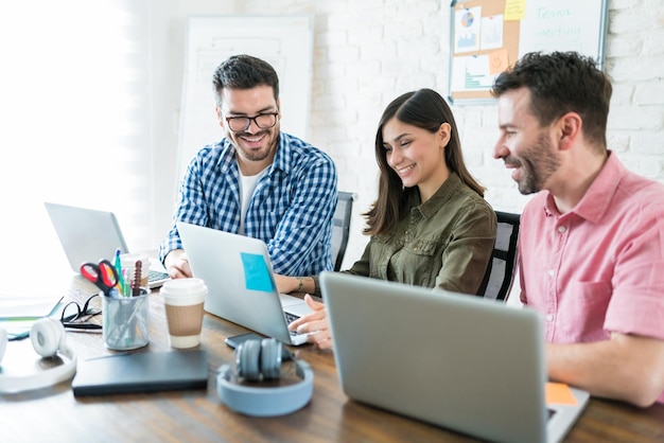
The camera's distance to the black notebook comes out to 1.5 meters.
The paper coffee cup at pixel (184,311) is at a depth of 1.7 meters.
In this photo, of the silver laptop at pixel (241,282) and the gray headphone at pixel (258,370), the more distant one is the silver laptop.
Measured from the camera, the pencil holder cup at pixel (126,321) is 1.7 meters away.
